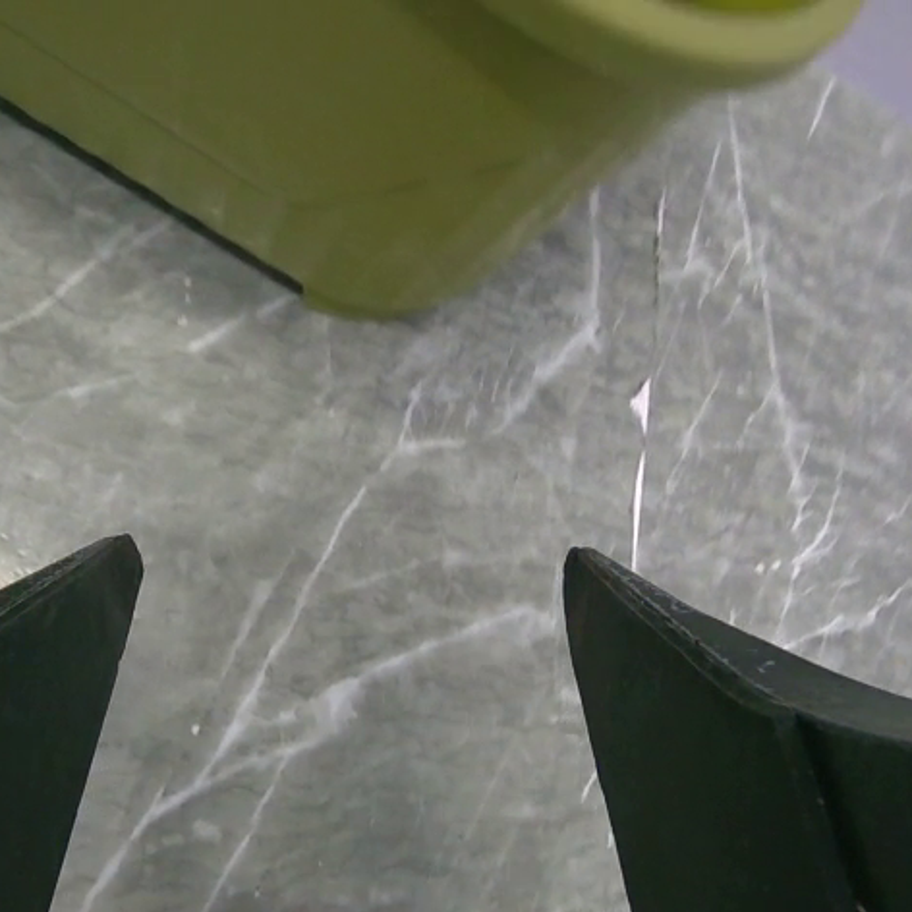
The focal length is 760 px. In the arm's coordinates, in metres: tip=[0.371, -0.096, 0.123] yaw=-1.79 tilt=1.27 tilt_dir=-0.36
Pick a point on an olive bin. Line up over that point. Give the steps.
Olive bin: pixel (400, 136)
Going straight down, the gripper lands at: (225, 630)
Gap right in the picture ≈ 0.009 m
Gap up in the picture ≈ 0.104 m
Picture right, in the arm's axes = (cos(yaw), sin(yaw)) = (cos(-1.79), sin(-1.79)) = (-0.217, -0.976)
Picture up, in the arm's axes = (-sin(yaw), cos(yaw)) = (0.976, -0.217)
Move = gap right × picture right + gap up × picture up = 0.009 × (-0.217, -0.976) + 0.104 × (0.976, -0.217) = (0.100, -0.031) m
New position = tip + move = (0.371, -0.096) + (0.100, -0.031) = (0.471, -0.127) m
Length of the move = √(0.100² + (-0.031)²) = 0.105 m
Lined up to begin with (within 0.02 m)? 0.105 ≥ 0.02, so no
